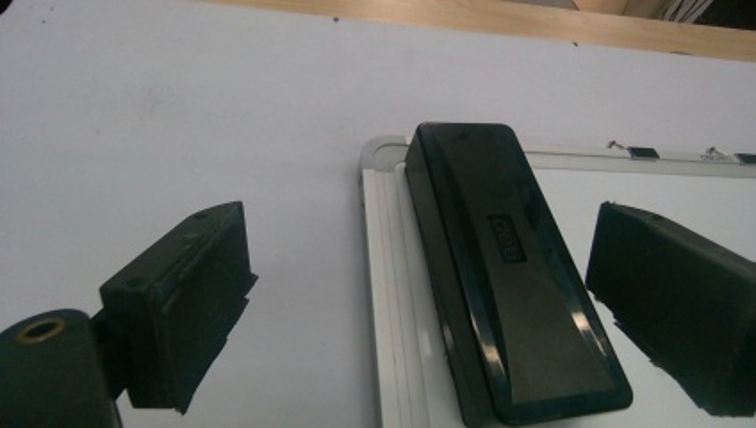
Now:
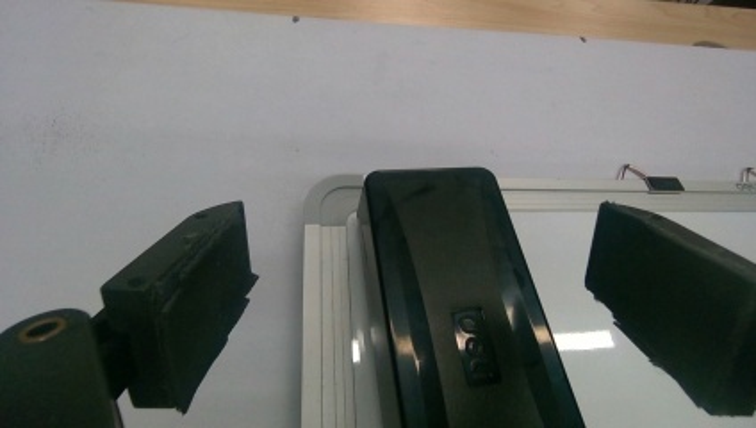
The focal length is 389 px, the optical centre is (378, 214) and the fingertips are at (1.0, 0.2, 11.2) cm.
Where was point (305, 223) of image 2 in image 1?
[363, 169]
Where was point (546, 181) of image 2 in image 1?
[549, 146]
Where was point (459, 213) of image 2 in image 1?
[489, 153]
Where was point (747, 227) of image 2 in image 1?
[711, 188]
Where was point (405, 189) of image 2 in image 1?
[448, 135]
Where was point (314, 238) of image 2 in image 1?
[372, 182]
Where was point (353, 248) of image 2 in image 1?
[403, 195]
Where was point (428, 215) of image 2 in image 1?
[466, 154]
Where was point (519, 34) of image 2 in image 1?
[522, 38]
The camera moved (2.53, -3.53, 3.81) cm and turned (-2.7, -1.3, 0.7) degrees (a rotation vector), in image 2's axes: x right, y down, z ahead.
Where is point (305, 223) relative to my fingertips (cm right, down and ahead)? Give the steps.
Match in image 1: (363, 169)
Lens distortion: small
Without the rotation = (363, 169) rotated by (2.7, 1.3, -0.7) degrees = (371, 150)
Shift in y = 150 - 223 = -73 px
Pixels from centre = 150 - 214 = -64 px
Depth = (focal length · move down - pixels from centre · move ahead) / shift = (389 · (-3.53) - (-64) · 3.81) / (-73) = (-1373.17 - (-243.84)) / (-73) = -1129.33 / (-73) = 15.5 cm
Right of the camera = (x - centre x) · depth / focal length = (305 - 378) · 15.5 / 389 = -2.9 cm
Down from the camera = (y - centre y) · depth / focal length = (223 - 214) · 15.5 / 389 = 0.4 cm
From the fingertips = (right, down, depth) - fingertips = (-2.9, 0.4, 15.5) - (1.0, 0.2, 11.2) = (-3.9, 0.2, 4.3) cm
Between the fingers? no
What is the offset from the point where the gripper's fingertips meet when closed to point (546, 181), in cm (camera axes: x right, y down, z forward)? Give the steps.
Match in image 1: (549, 146)
Lens distortion: small
Without the rotation = (549, 146) rotated by (2.7, 1.3, -0.7) degrees = (560, 124)
Shift in y = 124 - 181 = -57 px
Pixels from centre = 124 - 214 = -90 px
Depth = (focal length · move down - pixels from centre · move ahead) / shift = (389 · (-3.53) - (-90) · 3.81) / (-57) = (-1373.17 - (-342.9)) / (-57) = -1030.27 / (-57) = 18.1 cm
Right of the camera = (x - centre x) · depth / focal length = (546 - 378) · 18.1 / 389 = 7.8 cm
Down from the camera = (y - centre y) · depth / focal length = (181 - 214) · 18.1 / 389 = -1.5 cm
From the fingertips = (right, down, depth) - fingertips = (7.8, -1.5, 18.1) - (1.0, 0.2, 11.2) = (6.8, -1.7, 6.9) cm
Between the fingers? no
